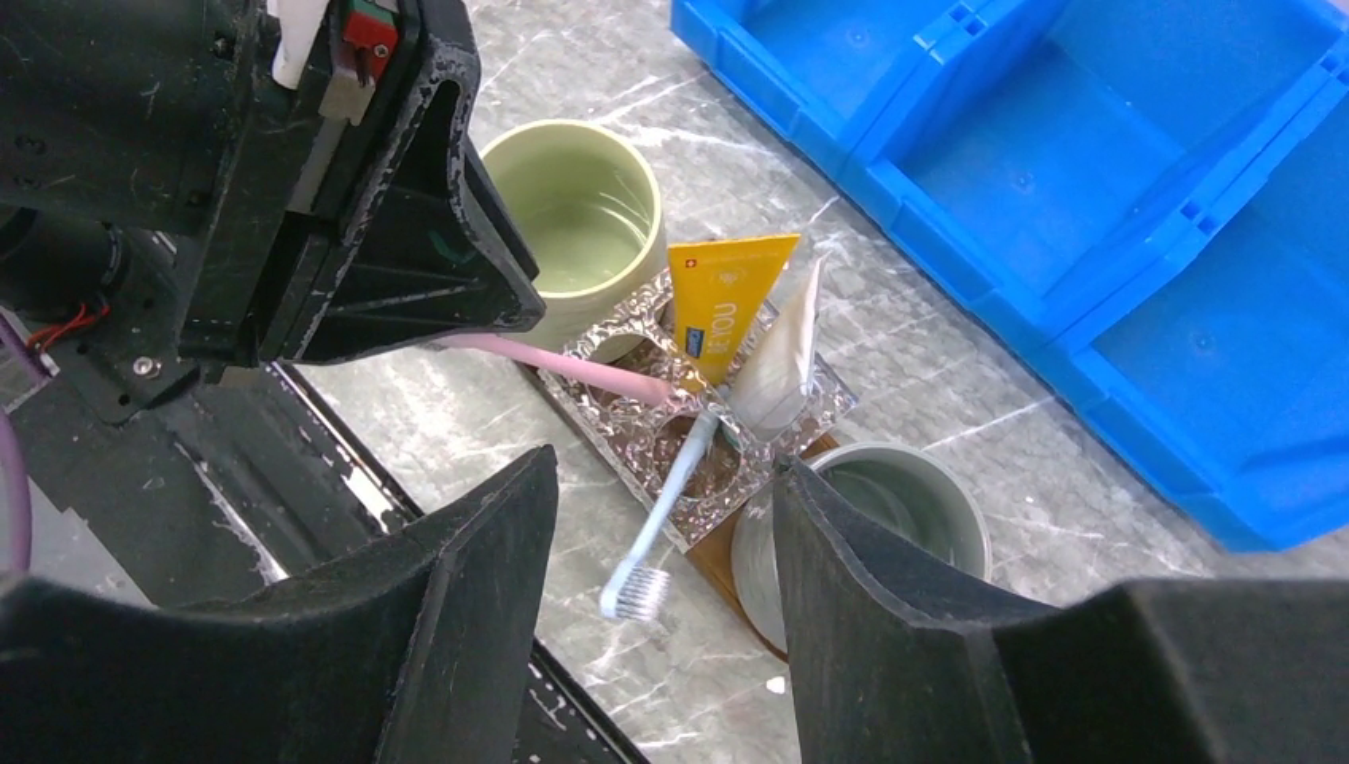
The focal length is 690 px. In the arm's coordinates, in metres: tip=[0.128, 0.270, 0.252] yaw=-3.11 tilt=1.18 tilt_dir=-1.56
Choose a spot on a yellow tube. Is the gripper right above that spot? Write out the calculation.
Yellow tube: pixel (723, 271)
Spot straight below the gripper: (664, 524)
Offset right in the image: about 0.021 m
Offset up in the image: about 0.085 m
Image right, in the arm's axes = (cos(yaw), sin(yaw)) = (cos(-3.11), sin(-3.11)) = (-1.000, -0.032)
Image up, in the arm's axes = (-sin(yaw), cos(yaw)) = (0.032, -1.000)
Move = offset right * image right + offset up * image up = 0.021 * (-1.000, -0.032) + 0.085 * (0.032, -1.000) = (-0.018, -0.086) m
New position = tip + move = (0.128, 0.270) + (-0.018, -0.086) = (0.110, 0.184) m
Length of the move = sqrt((-0.018)^2 + (-0.086)^2) = 0.088 m
Lined up (within 0.02 m)? 0.088 >= 0.02, so no
